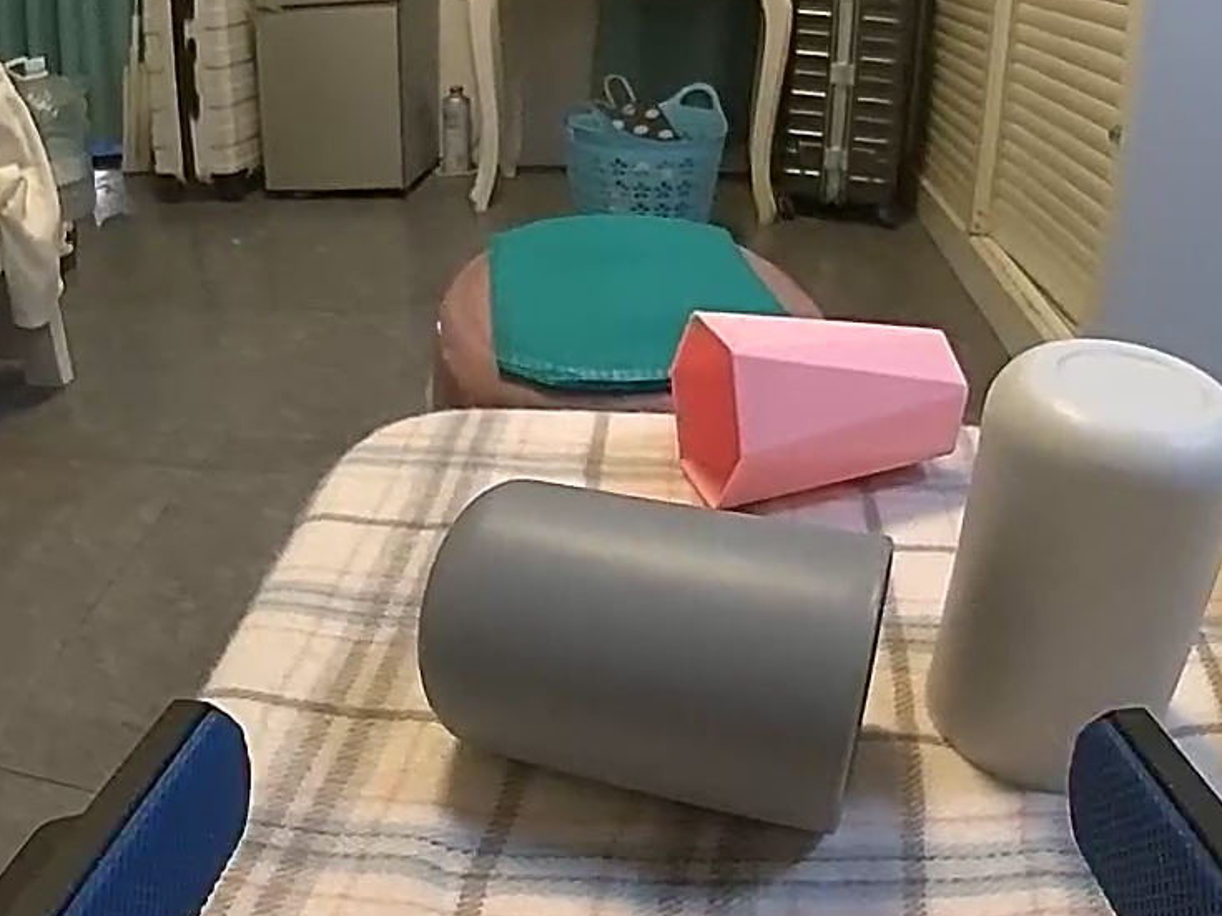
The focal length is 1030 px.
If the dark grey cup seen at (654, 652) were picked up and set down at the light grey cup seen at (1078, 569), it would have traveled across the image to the right.
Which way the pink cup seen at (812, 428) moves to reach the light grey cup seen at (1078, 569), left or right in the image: right.
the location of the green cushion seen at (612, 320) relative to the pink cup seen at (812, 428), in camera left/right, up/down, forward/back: 3.1 inches left, 2.6 inches up and 11.3 inches forward
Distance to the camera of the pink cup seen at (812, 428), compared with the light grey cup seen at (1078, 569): farther.
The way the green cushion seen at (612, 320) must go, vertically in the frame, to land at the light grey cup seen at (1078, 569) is down.
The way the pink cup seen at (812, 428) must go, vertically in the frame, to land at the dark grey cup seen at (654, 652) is down.
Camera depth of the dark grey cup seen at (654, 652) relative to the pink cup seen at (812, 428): closer.
